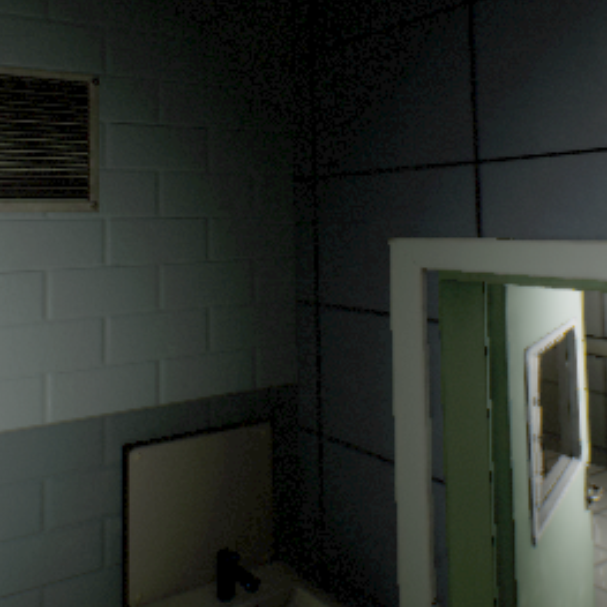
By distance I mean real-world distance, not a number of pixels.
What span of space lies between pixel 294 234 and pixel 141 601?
1390 millimetres

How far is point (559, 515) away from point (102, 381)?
194 cm

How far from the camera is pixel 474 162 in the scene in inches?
86.2

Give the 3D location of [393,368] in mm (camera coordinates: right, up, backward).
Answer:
(293, -187, -2547)

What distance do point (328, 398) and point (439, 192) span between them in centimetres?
96

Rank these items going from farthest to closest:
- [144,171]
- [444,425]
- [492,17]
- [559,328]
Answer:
[559,328] → [144,171] → [444,425] → [492,17]

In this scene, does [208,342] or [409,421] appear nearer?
[409,421]

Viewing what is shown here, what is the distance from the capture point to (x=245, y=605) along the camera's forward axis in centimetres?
270

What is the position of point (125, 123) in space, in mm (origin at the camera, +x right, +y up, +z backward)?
(-631, 645, -2514)

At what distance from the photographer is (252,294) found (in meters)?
2.89

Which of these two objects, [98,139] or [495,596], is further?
[495,596]

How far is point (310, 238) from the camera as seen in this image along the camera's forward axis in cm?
289

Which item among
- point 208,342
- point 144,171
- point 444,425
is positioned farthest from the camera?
point 208,342

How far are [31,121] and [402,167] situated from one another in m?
1.24

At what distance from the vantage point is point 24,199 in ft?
7.66

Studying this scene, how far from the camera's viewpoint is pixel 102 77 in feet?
8.02

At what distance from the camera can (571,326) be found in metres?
3.49

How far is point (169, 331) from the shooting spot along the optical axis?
2.70 metres

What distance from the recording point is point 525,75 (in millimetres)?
2004

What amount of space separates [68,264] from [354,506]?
52.1 inches

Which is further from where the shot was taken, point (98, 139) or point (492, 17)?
point (98, 139)

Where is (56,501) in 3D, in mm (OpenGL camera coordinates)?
(-805, -611, -2531)

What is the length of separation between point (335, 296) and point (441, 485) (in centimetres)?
74
